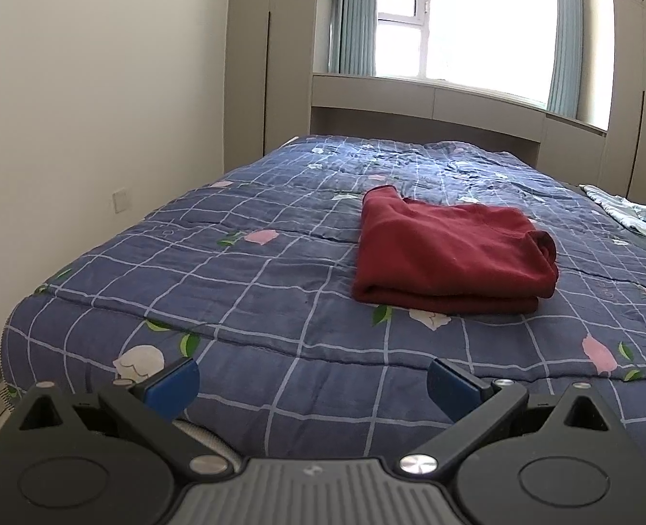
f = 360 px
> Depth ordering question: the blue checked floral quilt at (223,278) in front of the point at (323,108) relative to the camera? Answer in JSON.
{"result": true}
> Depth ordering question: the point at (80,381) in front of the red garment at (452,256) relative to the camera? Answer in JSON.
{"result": true}
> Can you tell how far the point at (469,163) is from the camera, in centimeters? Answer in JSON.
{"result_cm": 114.7}
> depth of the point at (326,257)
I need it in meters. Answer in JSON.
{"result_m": 0.404}
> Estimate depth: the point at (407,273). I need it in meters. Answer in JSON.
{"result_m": 0.324}
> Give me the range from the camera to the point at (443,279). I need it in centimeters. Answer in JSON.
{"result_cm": 31.7}
